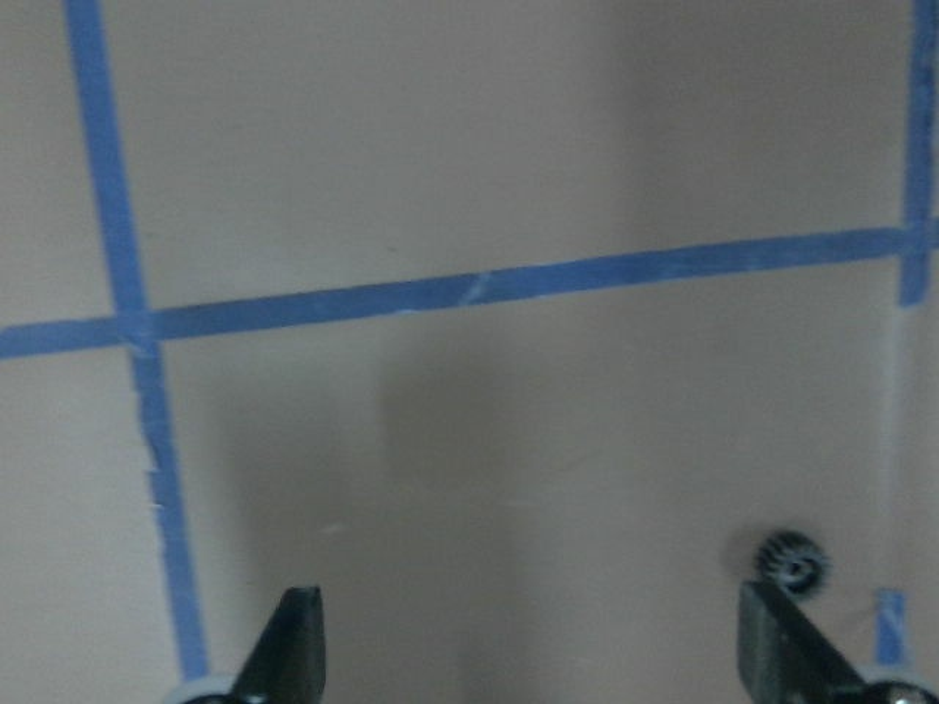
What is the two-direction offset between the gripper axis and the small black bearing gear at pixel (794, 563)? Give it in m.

0.099 to the right, 0.024 down

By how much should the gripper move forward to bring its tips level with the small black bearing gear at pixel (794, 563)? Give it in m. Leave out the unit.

0.075

